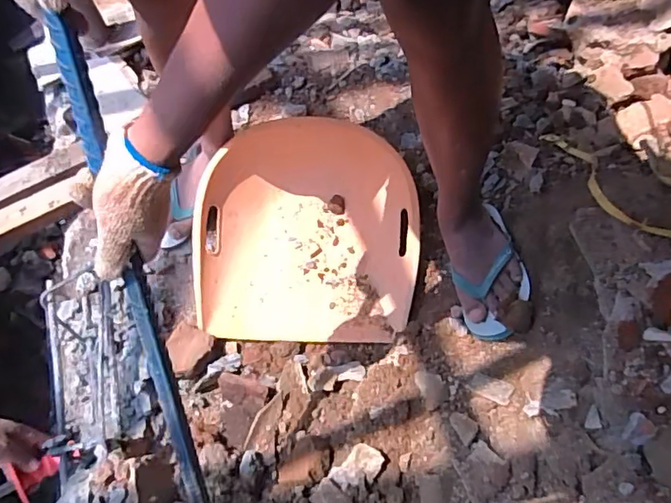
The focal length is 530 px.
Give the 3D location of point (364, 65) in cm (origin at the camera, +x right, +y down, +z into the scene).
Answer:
(6.4, -40.4, 114.9)

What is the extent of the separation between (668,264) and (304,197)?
0.65 metres

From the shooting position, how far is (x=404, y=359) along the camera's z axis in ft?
2.81

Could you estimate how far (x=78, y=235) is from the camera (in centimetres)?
102.7

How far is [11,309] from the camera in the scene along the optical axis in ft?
4.67

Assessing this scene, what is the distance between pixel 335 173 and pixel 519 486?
657 mm

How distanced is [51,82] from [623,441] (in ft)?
4.30

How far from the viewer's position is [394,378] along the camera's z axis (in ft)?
2.69

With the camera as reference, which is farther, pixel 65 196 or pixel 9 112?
pixel 9 112

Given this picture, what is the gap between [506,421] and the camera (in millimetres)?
710

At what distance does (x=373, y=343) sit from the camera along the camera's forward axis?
913mm

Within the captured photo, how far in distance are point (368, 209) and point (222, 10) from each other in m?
0.66

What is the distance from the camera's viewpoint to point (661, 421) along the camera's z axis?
0.59m

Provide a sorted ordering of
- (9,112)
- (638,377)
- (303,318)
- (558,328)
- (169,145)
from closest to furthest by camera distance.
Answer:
(169,145) → (638,377) → (558,328) → (303,318) → (9,112)

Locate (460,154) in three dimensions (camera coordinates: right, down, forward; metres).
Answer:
(0.167, -0.129, 0.705)

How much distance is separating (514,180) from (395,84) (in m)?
0.34

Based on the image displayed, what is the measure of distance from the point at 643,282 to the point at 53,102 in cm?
122.9

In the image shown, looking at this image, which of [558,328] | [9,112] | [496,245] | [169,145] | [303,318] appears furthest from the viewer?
[9,112]

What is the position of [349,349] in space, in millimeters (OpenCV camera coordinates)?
(25, 172, 924)

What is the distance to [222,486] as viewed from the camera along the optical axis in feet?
2.31

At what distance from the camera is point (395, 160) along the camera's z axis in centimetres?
99.3

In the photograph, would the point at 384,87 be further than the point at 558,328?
Yes

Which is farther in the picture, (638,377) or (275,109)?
(275,109)
